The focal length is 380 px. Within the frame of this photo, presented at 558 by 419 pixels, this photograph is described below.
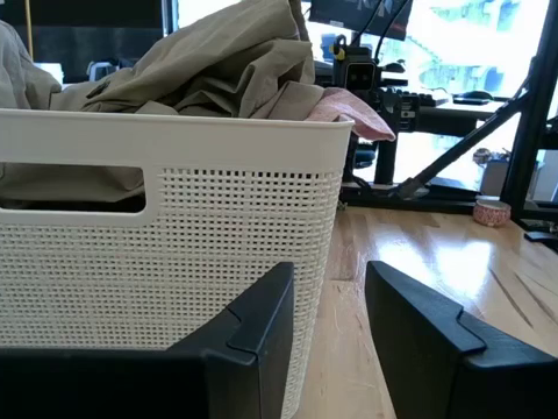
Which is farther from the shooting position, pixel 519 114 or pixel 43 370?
pixel 519 114

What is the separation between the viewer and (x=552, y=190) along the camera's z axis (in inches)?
84.35

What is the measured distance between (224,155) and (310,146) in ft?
0.135

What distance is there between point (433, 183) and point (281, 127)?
2.861 ft

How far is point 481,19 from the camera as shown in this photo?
2.910m

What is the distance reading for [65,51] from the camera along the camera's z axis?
3413 millimetres

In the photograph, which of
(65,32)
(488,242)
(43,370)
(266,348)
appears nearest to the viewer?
(43,370)

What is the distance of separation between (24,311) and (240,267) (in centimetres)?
12.8

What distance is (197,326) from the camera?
22.2cm

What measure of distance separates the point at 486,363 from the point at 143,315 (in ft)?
0.662

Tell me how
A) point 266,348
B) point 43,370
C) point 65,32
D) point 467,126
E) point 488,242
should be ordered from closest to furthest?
point 43,370 → point 266,348 → point 488,242 → point 467,126 → point 65,32

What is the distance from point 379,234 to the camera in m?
0.743

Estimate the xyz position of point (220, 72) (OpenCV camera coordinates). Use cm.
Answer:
(-4.0, -9.3, 25.8)

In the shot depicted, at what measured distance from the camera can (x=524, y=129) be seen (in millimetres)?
798

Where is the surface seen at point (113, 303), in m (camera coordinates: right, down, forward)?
(-0.094, 0.053, 0.215)

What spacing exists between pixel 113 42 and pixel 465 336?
395.9 cm

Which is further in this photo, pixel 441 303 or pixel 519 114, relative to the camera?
pixel 519 114

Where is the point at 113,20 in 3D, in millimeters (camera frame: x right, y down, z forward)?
(-1471, -1679, 3354)

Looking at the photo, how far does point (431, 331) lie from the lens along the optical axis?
64mm

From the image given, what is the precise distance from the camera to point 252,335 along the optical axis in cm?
6.3

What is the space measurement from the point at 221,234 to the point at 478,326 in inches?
5.86

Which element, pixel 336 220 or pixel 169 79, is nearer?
pixel 169 79

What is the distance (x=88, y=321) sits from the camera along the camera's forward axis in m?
0.220
